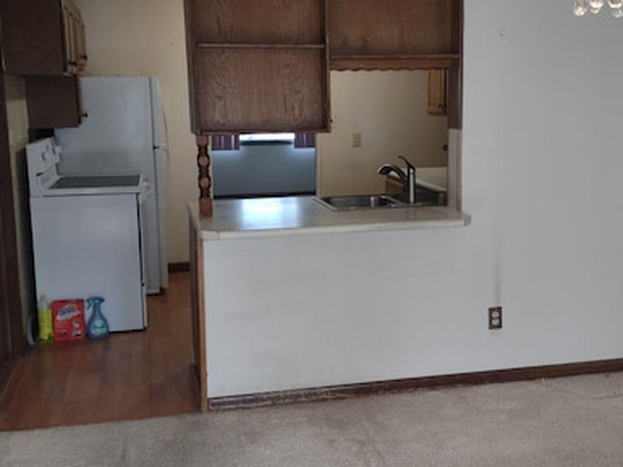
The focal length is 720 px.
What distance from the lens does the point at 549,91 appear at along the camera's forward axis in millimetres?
3374

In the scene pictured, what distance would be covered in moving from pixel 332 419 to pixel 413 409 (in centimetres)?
38

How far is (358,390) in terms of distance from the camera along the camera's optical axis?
3.43 metres

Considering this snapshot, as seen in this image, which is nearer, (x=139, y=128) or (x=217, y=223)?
(x=217, y=223)

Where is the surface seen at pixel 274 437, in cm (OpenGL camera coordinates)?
(-15, -86, -306)

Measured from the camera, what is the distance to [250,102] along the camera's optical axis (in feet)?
10.8

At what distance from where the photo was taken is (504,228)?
346 centimetres

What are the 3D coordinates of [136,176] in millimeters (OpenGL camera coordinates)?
(-1158, 378, -4832)

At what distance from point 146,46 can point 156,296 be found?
1951 mm

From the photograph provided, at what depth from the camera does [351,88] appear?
606 centimetres

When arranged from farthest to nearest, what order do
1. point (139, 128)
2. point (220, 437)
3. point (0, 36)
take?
1. point (139, 128)
2. point (0, 36)
3. point (220, 437)

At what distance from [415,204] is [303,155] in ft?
14.5

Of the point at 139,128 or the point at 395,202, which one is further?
the point at 139,128

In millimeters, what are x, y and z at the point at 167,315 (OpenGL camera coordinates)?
(-957, -549, -4864)

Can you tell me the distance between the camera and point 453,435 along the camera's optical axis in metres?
3.03

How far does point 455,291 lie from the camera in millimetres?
3465

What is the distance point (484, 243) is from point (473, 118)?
60 cm

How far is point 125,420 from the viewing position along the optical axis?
128 inches

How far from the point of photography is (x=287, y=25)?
10.7ft

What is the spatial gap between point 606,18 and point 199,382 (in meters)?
2.59

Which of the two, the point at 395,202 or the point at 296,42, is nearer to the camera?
the point at 296,42

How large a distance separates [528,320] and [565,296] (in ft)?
0.75

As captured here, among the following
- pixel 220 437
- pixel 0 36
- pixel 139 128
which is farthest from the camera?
pixel 139 128
